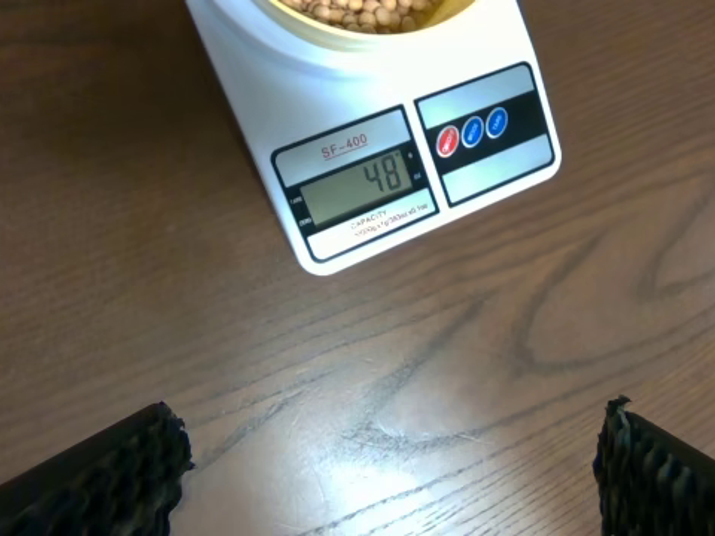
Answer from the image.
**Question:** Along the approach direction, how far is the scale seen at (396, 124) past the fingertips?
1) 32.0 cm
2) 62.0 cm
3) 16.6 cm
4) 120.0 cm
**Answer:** 3

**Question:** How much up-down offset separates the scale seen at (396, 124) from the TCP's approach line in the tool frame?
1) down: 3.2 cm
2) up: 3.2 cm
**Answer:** 2

